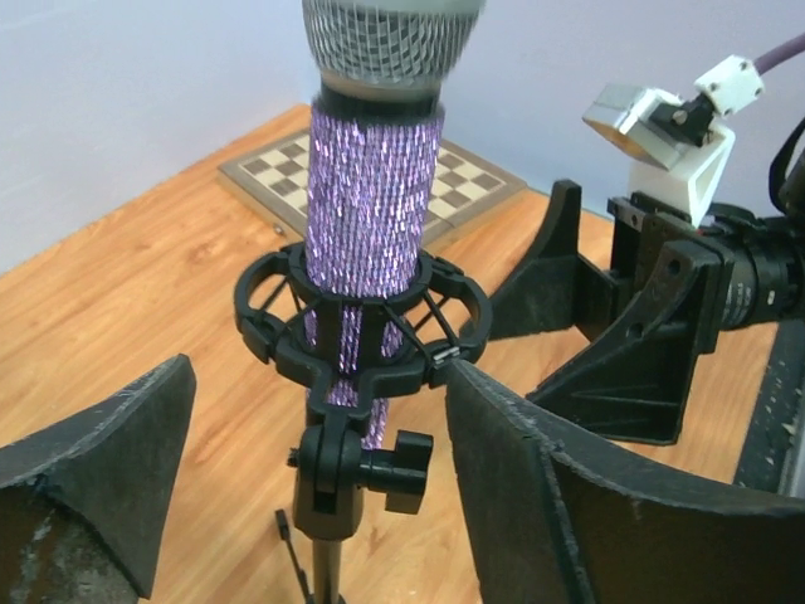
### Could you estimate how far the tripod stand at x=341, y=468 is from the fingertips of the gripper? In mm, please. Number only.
27

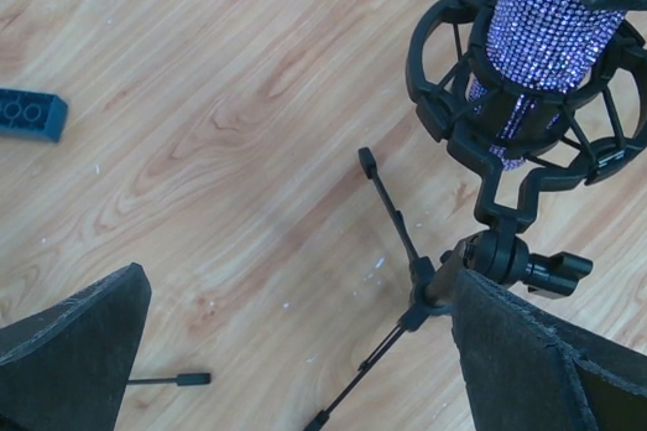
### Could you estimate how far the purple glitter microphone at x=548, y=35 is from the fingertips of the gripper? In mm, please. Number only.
109

